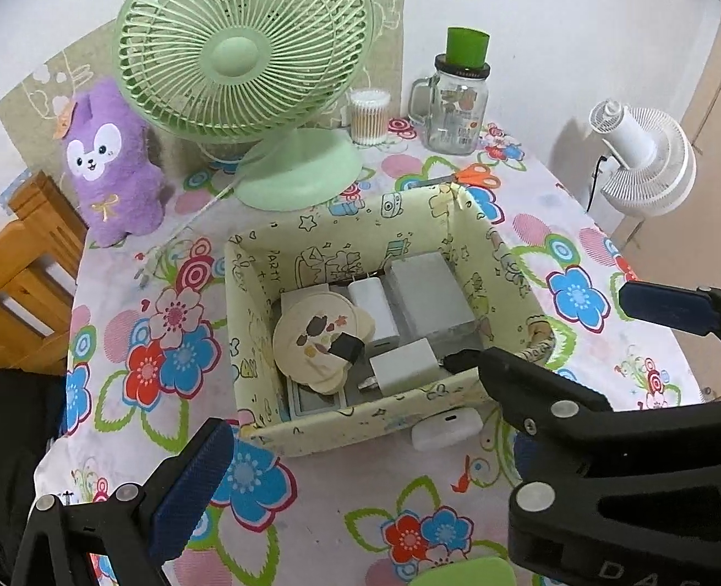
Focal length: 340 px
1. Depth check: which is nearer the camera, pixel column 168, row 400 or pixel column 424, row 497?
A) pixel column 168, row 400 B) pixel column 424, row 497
B)
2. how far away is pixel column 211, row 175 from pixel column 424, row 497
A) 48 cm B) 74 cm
A)
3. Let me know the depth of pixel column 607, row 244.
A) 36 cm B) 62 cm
A)
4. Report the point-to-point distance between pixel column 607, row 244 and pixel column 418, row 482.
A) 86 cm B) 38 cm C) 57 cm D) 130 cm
B)
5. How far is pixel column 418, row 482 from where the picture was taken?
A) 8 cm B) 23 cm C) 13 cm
B)
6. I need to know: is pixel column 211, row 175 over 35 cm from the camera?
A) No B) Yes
B)
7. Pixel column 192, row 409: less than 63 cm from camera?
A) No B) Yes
B)
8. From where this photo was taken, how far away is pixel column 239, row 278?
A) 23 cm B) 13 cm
A)
